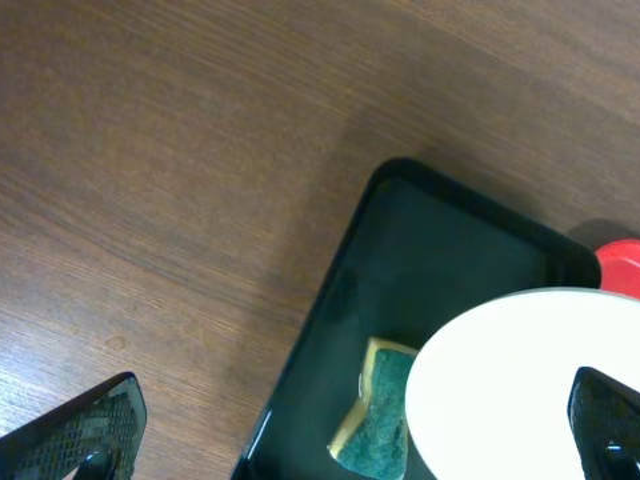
The depth at the point at x=384, y=170 is 12.4 inches.
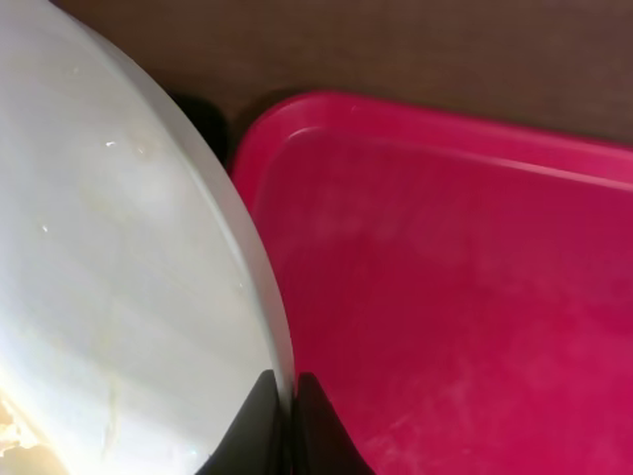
The depth at the plate at pixel x=38, y=251 is 5.0 inches.
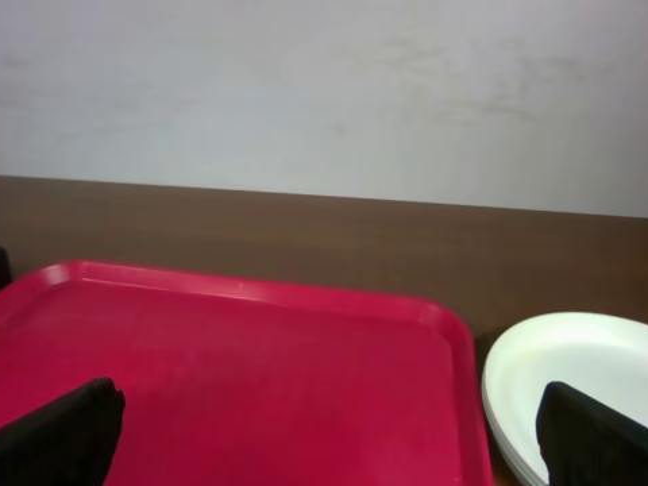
The depth at the point at x=569, y=277 is 17.6 inches.
